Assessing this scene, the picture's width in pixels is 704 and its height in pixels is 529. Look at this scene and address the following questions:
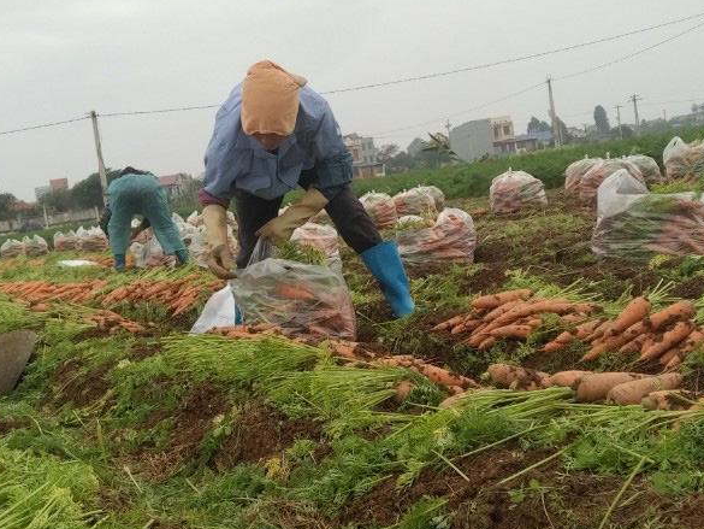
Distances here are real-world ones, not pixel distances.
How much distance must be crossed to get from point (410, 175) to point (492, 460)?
26.0m

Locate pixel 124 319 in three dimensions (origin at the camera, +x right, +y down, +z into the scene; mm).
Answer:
(-2052, 504, 7337)

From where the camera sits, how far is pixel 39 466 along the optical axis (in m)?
3.46

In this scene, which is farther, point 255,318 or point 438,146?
point 438,146

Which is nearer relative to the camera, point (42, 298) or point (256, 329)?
point (256, 329)

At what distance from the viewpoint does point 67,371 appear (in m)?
6.30

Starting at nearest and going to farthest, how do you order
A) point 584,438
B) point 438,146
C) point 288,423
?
point 584,438
point 288,423
point 438,146

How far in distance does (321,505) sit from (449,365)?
238 centimetres

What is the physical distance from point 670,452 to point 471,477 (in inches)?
28.2

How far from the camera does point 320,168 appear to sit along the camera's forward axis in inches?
250

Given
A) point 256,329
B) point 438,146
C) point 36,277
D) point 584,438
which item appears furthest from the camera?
point 438,146

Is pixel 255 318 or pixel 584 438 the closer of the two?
pixel 584 438

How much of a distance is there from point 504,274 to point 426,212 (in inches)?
208

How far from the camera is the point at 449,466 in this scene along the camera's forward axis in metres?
3.25

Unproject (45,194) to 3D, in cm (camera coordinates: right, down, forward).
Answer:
(-2262, -508, 6038)

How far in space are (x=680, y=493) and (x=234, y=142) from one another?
416 centimetres

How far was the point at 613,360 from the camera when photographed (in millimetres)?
4883

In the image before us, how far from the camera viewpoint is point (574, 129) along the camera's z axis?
66798 mm

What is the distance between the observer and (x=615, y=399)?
3.56 m

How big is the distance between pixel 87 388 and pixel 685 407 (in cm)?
402

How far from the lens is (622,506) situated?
2.72 m

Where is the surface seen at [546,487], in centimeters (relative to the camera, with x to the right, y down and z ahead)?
(69, 80, 293)

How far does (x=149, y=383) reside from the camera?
5.30m
